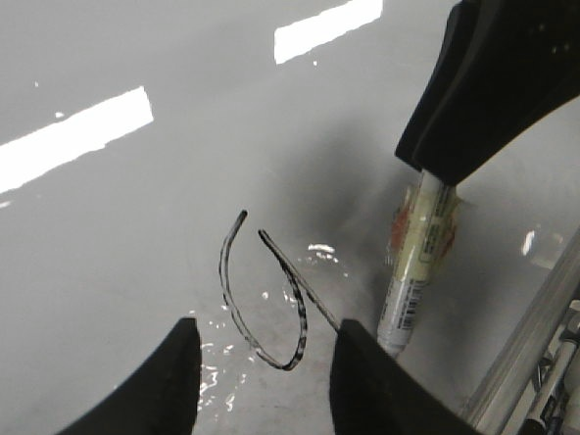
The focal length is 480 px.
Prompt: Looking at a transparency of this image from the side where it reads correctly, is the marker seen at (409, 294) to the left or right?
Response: Right.

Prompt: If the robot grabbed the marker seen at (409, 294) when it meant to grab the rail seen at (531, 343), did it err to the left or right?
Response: Left.

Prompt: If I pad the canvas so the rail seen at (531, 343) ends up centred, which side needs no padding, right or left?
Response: Left.

